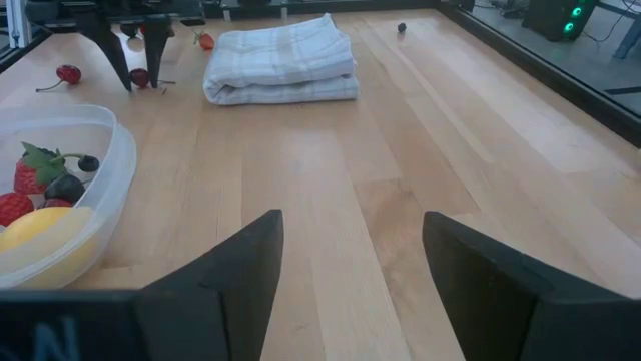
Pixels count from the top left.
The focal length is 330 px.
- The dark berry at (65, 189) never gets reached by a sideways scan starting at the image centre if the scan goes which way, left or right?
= right
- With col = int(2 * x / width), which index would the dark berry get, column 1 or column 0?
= column 0
